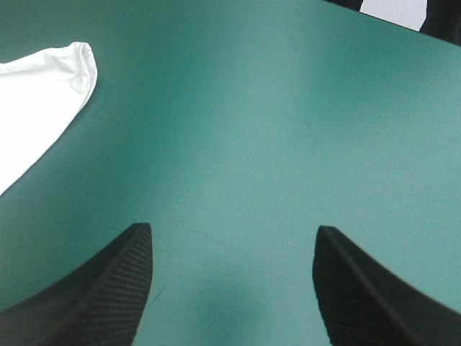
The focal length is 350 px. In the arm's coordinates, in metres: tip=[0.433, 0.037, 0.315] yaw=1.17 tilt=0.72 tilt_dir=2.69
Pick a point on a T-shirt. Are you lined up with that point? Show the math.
T-shirt: pixel (44, 93)
Where the gripper would land if lowered vertically: (219, 276)
Error right in the picture: about -0.197 m
Error up in the picture: about 0.189 m
Picture right, in the arm's axes = (cos(yaw), sin(yaw)) = (cos(1.17), sin(1.17)) = (0.390, 0.921)
Picture up, in the arm's axes = (-sin(yaw), cos(yaw)) = (-0.921, 0.390)
Move = error right * picture right + error up * picture up = -0.197 * (0.390, 0.921) + 0.189 * (-0.921, 0.390) = (-0.251, -0.108) m
Goal = tip + move = (0.433, 0.037) + (-0.251, -0.108) = (0.182, -0.071) m
Distance to move = sqrt((-0.251)^2 + (-0.108)^2) = 0.273 m
Lined up (within 0.02 m)? 0.273 >= 0.02, so no
